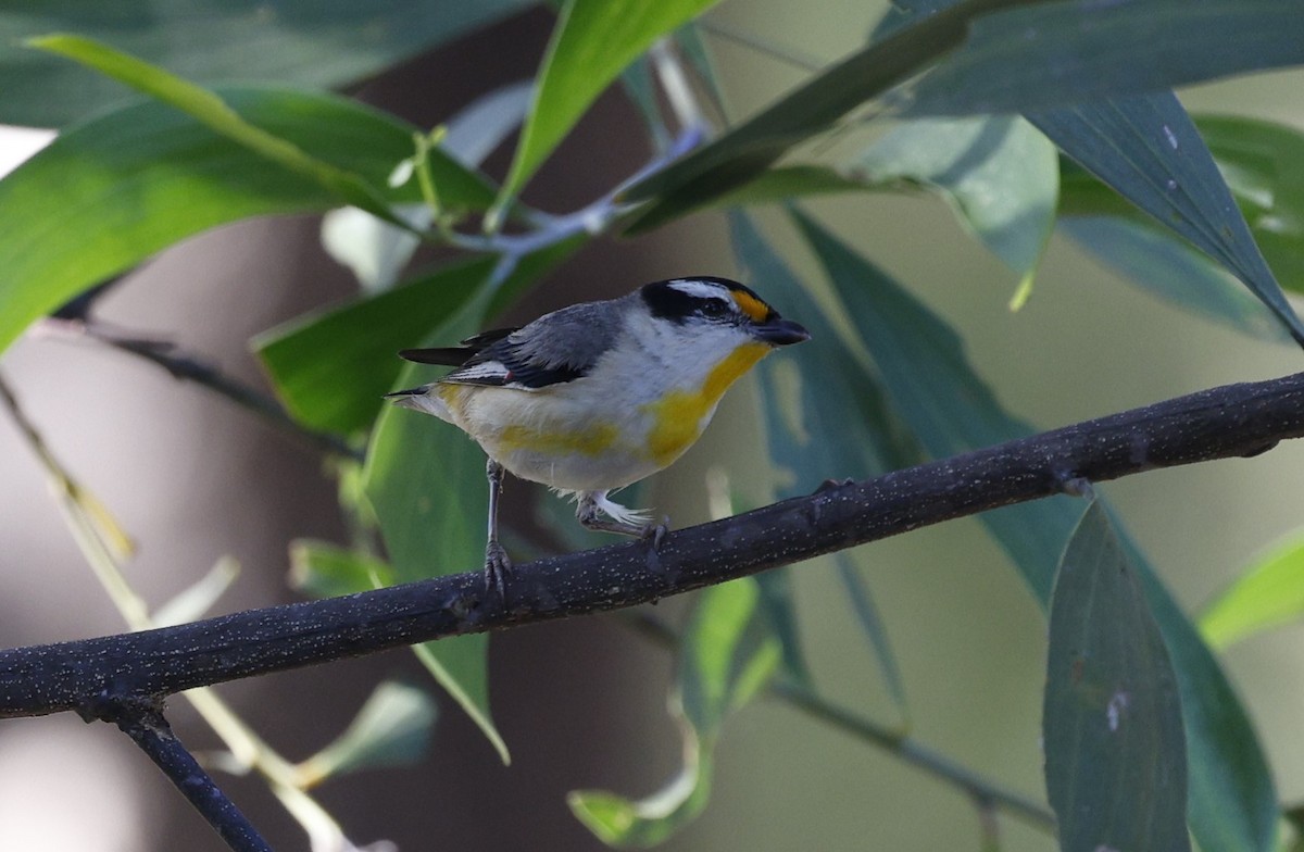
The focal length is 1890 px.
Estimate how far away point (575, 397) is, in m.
0.41
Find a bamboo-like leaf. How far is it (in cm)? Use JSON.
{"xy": [700, 709], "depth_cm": 46.1}
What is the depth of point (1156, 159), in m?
0.33
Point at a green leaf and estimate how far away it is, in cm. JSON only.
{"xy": [819, 415], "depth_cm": 47.3}
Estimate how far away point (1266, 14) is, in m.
0.29
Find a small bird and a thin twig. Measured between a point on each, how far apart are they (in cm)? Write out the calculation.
Small bird: pixel (599, 395), depth ≈ 41.0 cm
Thin twig: pixel (202, 378), depth ≈ 45.8 cm
Difference across the image ≈ 9.7 cm
Depth difference = 45.8 − 41.0 = 4.8 cm
Distance = √(difference across the image² + depth difference²) = √(9.7² + 4.8²) = 10.8 cm
